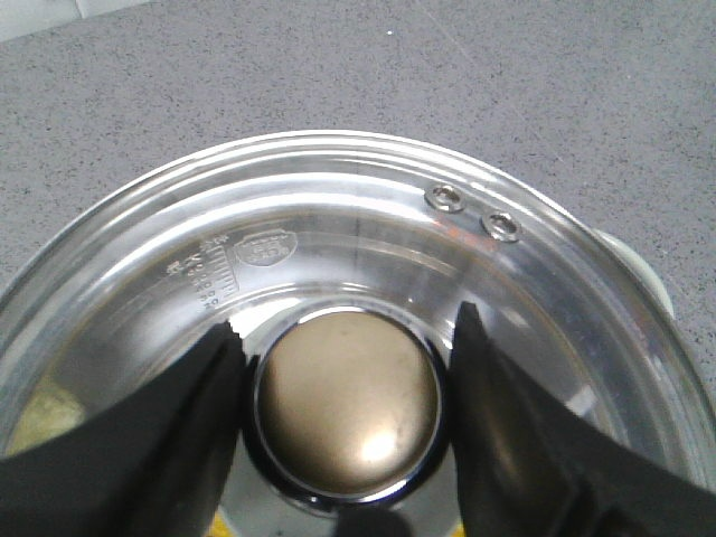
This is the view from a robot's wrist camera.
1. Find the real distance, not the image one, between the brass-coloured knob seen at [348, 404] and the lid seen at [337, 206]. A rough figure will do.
0.07 meters.
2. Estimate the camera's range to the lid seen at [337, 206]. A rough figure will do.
0.16 meters.
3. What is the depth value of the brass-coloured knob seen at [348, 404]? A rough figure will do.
0.10 meters.
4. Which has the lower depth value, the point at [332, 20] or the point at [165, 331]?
The point at [165, 331].
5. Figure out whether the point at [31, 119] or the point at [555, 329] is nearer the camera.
The point at [555, 329].
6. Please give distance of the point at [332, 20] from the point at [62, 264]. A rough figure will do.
0.41 meters.
